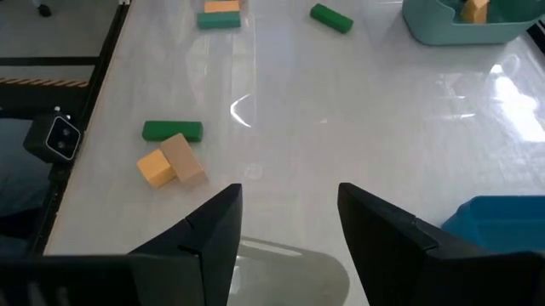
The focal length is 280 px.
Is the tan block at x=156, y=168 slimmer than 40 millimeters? yes
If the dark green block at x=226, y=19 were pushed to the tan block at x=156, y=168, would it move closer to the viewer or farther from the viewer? closer
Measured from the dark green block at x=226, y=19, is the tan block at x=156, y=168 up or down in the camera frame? down
